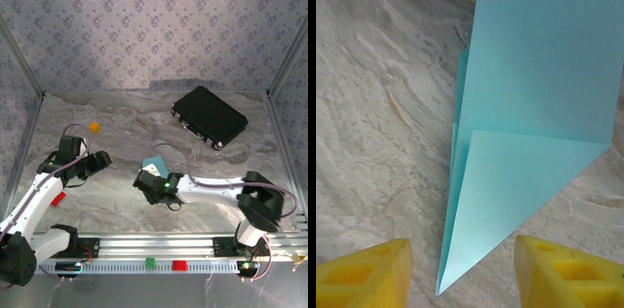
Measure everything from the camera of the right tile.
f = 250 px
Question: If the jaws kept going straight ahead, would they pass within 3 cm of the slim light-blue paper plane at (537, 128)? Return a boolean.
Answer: False

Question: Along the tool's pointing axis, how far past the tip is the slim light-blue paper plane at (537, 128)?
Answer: 6.1 cm

